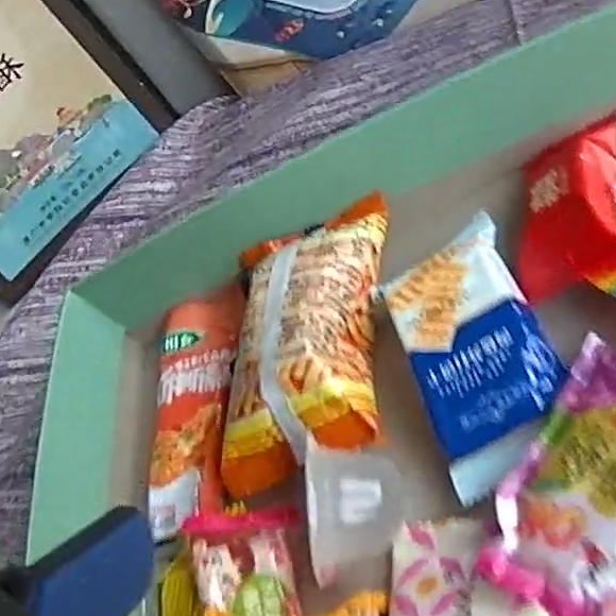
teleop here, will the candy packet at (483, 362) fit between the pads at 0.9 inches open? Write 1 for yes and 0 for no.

0

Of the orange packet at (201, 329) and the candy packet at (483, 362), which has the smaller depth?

It looks like the candy packet is nearer.

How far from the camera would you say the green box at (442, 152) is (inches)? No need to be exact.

Its depth is about 12 inches.

